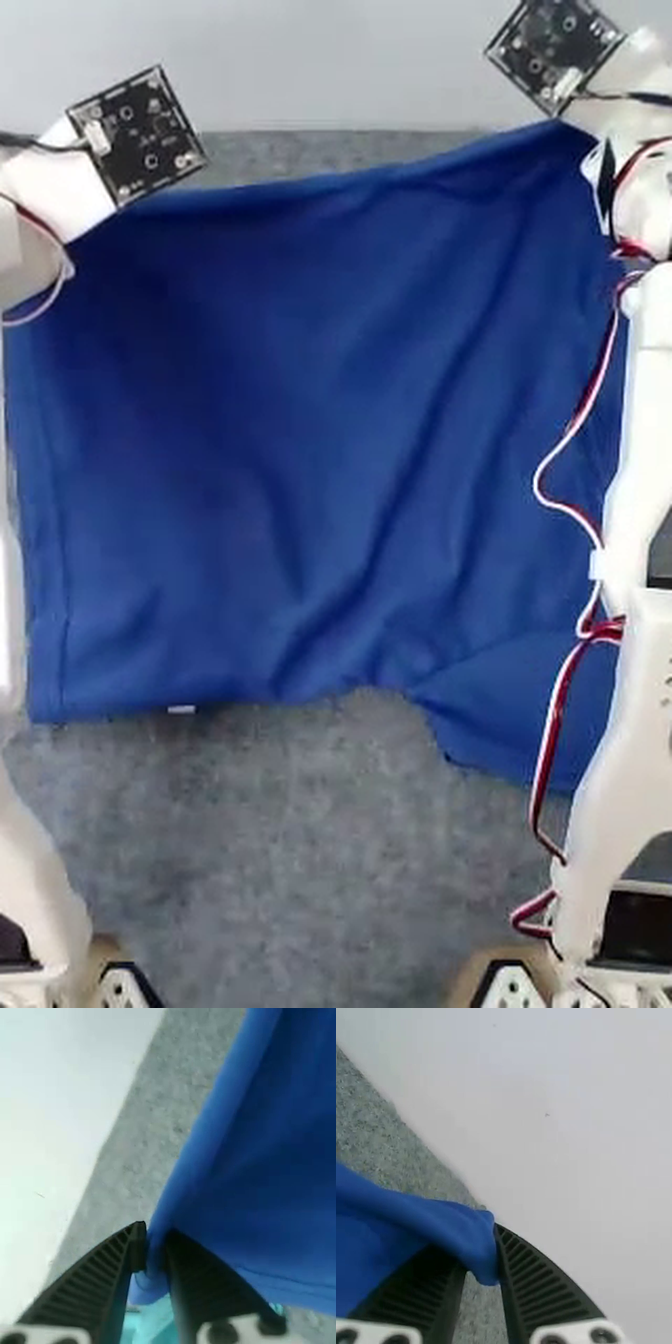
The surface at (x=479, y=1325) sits 313 millimeters from the camera.
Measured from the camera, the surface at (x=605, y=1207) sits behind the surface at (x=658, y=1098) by 75 millimeters.
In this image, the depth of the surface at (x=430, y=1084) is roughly 302 millimeters.
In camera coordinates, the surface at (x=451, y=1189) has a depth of 330 millimeters.
